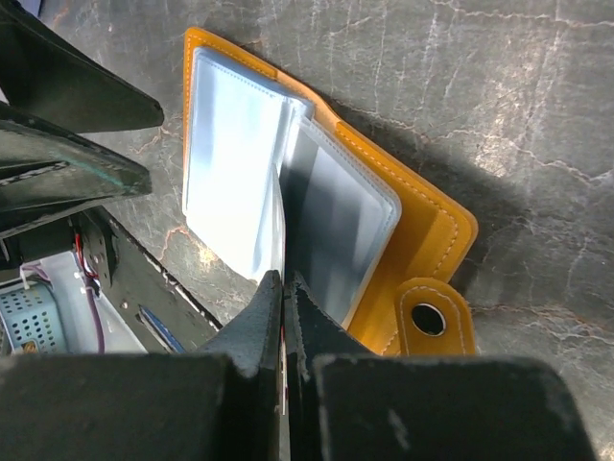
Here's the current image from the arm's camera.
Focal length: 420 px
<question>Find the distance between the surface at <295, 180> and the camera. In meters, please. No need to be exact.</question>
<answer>0.16 m</answer>
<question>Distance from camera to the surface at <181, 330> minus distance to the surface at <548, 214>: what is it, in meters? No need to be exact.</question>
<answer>0.21 m</answer>
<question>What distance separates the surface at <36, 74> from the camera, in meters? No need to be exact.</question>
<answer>0.20 m</answer>
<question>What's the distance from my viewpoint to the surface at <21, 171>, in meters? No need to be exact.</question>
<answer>0.16 m</answer>
